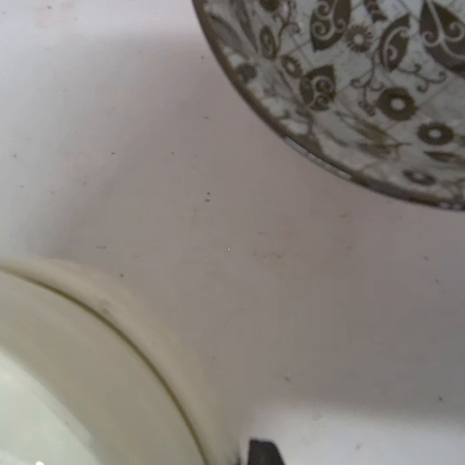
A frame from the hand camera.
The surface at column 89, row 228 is 0.0 cm above the table.
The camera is 14.3 cm above the table.
